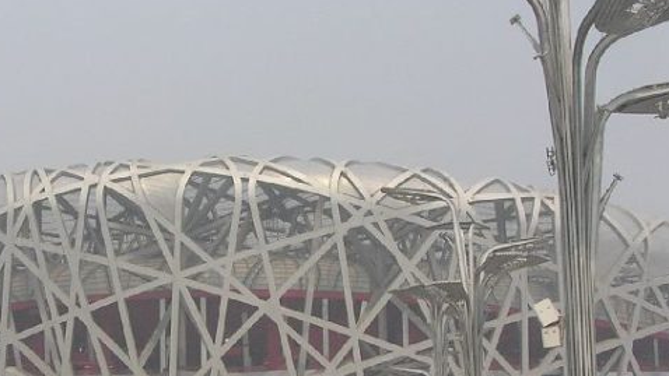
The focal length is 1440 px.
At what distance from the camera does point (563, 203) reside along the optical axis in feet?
99.3

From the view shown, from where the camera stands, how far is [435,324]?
5717 centimetres

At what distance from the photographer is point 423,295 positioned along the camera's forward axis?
2051 inches

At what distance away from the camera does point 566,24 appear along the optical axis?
1193 inches

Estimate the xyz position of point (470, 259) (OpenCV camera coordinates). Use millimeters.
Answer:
(4999, 2621, 52741)

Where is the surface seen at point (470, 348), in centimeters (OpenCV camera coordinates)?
(451, 532, 4739)

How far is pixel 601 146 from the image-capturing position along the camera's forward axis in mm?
30319

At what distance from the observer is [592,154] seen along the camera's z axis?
30.1m

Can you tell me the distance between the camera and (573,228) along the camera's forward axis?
30216mm

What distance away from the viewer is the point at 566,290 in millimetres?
31007

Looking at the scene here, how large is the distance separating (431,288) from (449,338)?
2992 centimetres

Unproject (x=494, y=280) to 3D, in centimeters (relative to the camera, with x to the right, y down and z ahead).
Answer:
(554, 320, 4978)

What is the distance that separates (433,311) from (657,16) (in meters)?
30.6

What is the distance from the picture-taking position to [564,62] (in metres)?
30.0

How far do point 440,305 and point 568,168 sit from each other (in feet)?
86.6
